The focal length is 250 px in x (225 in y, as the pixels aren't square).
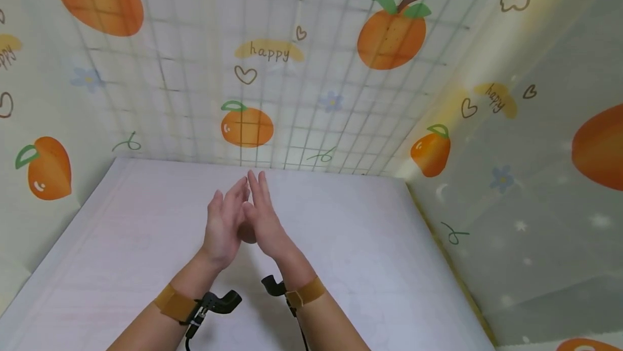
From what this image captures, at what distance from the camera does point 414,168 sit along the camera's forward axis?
2.947 ft

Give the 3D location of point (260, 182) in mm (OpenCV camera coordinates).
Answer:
(-106, 16, 512)

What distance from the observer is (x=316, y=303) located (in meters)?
0.418

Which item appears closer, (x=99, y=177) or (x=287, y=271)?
(x=287, y=271)

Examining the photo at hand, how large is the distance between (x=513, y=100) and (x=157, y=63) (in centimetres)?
81.8

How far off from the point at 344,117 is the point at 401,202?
1.347 feet

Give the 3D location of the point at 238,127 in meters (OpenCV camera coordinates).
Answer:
(-0.222, -0.161, 0.744)

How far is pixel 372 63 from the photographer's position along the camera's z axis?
619 mm

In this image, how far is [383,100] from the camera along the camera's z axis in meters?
0.713

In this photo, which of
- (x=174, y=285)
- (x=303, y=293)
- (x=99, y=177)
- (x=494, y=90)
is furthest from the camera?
(x=99, y=177)

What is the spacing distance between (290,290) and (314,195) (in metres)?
0.495

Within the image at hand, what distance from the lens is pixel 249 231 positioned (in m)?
0.449

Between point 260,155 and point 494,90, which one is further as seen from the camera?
point 260,155

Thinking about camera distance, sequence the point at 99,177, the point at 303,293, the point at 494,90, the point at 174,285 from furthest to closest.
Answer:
the point at 99,177 > the point at 494,90 > the point at 303,293 > the point at 174,285

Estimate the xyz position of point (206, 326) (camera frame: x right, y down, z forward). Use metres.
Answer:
(-0.210, 0.333, 0.485)

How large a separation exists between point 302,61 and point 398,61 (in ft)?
0.764

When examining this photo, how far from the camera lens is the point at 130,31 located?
1.701 ft

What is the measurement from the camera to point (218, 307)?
0.386 meters

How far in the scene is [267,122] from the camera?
746mm

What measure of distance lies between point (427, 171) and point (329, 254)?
0.437m

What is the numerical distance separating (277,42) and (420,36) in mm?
324

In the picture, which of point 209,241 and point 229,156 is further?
point 229,156

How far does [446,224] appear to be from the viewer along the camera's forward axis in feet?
2.489
